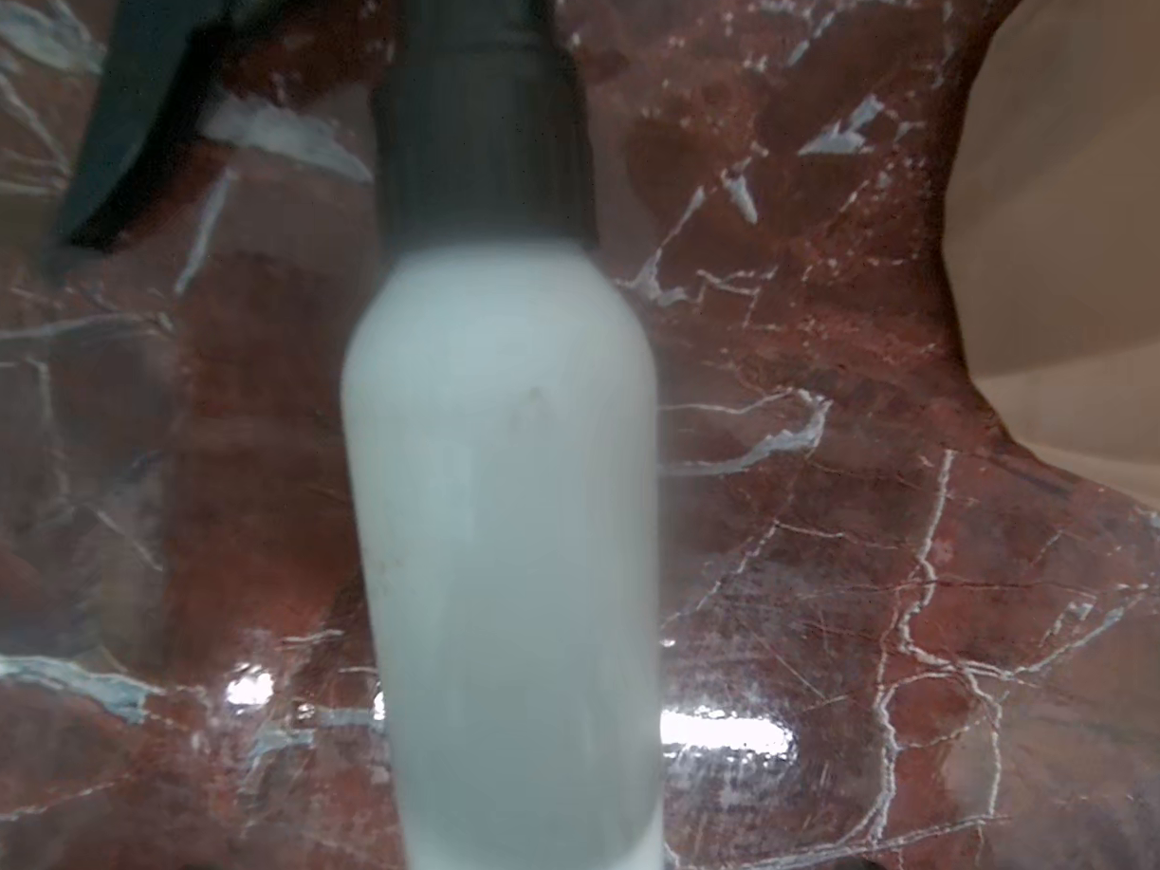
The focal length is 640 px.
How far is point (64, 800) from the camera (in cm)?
13.2
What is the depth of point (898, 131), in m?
0.121
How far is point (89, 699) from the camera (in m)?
0.128
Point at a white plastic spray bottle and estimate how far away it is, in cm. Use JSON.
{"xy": [505, 603], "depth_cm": 8.6}
